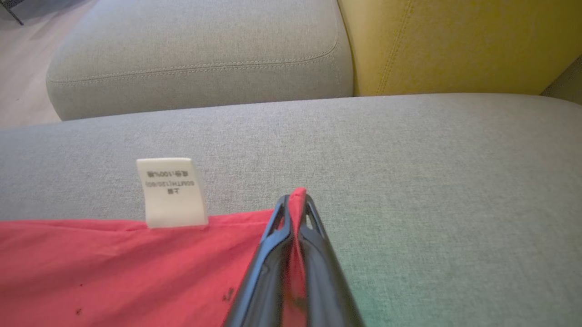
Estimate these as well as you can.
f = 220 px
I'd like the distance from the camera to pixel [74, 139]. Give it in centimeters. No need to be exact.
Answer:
24cm
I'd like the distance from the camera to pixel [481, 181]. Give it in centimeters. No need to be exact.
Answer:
16cm
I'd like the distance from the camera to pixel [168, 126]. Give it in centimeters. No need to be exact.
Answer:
23cm
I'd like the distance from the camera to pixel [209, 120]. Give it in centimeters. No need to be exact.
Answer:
23cm
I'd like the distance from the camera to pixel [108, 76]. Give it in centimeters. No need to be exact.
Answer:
37cm
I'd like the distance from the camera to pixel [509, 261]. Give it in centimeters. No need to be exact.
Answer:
13cm
